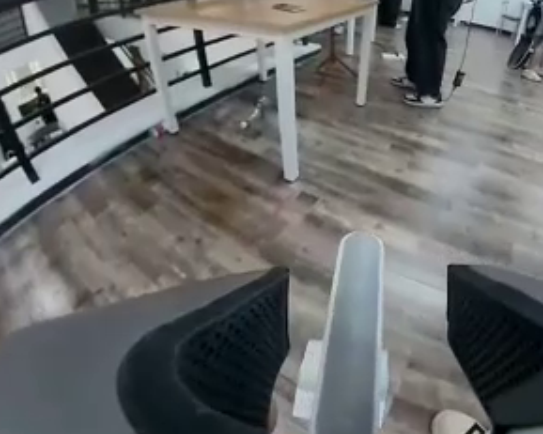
pixel (468, 181)/pixel (536, 256) farther from lens:
Pixel (468, 181).
sensor-to-pixel (378, 147) distance:
1.5 m.
pixel (419, 77) depth value:
1.6 m.
Distance (pixel (166, 12), pixel (468, 181)):
1.8 m.
Euclidean distance pixel (177, 241) to pixel (378, 147):
1.1 m.
depth at pixel (177, 241):
1.3 m.
